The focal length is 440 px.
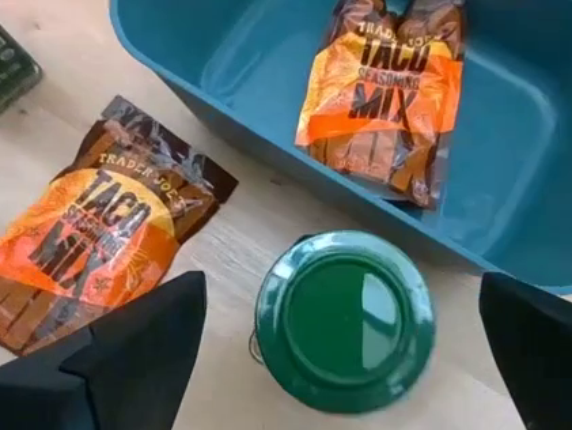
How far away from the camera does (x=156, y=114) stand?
0.760 feet

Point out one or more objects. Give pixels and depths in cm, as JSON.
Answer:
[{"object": "dark-green jar", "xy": [343, 321], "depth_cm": 10.5}, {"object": "blue bin", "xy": [545, 169], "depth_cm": 21.2}]

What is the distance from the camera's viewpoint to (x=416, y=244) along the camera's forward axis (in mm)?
168

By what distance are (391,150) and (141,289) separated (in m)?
0.134

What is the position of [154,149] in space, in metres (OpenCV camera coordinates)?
(-0.066, -0.033, 0.221)

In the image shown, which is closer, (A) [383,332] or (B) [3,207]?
(A) [383,332]

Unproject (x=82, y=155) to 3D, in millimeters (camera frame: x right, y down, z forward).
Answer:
(-101, -29, 220)

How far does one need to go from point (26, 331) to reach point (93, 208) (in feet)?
0.197

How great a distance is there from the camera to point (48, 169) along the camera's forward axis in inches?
8.93

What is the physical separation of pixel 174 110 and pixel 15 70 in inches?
3.11

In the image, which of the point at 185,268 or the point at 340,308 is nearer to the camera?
the point at 340,308

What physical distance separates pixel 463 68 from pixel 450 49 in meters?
0.019

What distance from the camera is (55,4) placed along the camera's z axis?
0.248 metres

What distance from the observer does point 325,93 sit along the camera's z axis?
21.8 centimetres

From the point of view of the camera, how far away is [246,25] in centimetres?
23.6

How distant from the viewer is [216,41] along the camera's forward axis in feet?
0.747

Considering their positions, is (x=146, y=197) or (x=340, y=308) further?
(x=146, y=197)

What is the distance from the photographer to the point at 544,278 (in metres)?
0.146
